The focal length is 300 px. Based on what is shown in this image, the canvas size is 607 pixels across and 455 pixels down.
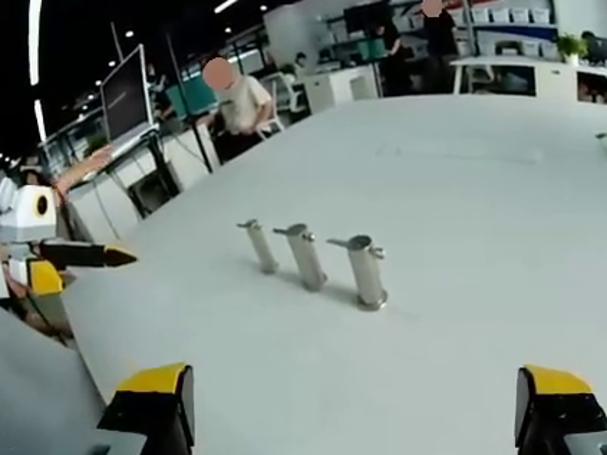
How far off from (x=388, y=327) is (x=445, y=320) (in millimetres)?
46

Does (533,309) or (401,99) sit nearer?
(533,309)

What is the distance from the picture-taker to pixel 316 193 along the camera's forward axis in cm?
47.7

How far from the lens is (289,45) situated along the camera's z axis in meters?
5.062

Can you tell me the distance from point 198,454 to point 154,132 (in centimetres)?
74.1

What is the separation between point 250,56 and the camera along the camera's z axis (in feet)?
16.544

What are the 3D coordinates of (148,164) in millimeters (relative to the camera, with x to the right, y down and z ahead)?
(-1070, -432, 1872)

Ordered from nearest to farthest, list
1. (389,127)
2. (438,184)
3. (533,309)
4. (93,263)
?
1. (533,309)
2. (93,263)
3. (438,184)
4. (389,127)

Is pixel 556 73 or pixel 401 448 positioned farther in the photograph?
pixel 556 73

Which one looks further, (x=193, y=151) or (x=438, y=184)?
(x=193, y=151)

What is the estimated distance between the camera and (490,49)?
3.547 m

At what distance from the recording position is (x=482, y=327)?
19.1 centimetres

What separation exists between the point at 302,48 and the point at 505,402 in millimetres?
6033

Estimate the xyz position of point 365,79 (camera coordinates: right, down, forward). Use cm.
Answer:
(76.5, -195.5, 362.8)

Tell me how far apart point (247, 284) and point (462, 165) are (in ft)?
1.179

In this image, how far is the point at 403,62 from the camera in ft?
12.171

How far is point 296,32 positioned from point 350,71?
7.912 ft

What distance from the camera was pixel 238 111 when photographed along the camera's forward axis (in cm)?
219.8

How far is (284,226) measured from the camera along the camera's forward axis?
413mm

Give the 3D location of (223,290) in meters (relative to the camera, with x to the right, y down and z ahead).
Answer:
(-0.091, 0.070, 0.330)

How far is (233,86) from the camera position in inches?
83.37

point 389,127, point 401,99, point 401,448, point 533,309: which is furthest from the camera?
point 401,99

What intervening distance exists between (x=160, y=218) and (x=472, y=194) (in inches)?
23.03
